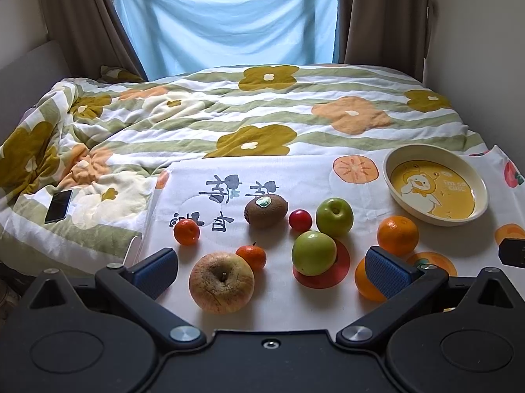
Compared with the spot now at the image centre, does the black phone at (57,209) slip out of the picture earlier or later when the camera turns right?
earlier
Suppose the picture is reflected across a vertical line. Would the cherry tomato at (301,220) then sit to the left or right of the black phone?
left
